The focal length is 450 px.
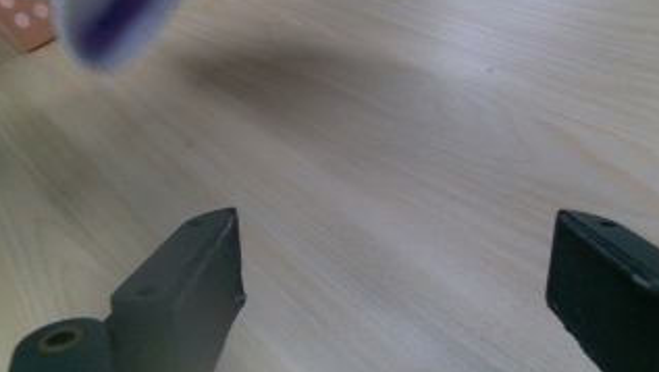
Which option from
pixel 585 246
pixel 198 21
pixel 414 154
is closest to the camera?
pixel 585 246

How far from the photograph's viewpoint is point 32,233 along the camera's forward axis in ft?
0.745

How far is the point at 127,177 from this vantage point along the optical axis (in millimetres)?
238

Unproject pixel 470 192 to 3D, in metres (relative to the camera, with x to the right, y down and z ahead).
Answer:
(0.058, 0.003, 0.183)

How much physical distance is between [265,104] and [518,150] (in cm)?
13.5

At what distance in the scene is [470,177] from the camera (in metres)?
0.188

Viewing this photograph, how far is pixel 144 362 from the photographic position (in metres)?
0.067

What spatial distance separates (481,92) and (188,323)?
191 millimetres

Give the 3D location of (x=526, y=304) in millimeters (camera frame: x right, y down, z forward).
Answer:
(67, 40, 147)

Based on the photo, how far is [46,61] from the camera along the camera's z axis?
35.1 cm

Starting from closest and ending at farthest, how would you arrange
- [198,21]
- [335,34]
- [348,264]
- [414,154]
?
[348,264]
[414,154]
[335,34]
[198,21]

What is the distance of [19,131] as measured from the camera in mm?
291

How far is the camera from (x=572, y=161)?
0.182 metres

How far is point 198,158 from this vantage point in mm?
235

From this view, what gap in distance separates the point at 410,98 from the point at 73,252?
0.578ft

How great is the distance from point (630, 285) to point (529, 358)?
7.8 cm

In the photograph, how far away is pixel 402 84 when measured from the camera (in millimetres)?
239

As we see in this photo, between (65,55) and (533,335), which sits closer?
(533,335)

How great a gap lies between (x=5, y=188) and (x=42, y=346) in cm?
24.0

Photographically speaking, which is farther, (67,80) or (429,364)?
(67,80)

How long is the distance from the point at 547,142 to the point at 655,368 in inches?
5.62

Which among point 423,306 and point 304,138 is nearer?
point 423,306

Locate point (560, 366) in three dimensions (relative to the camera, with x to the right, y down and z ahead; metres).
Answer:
(0.071, 0.056, 0.132)
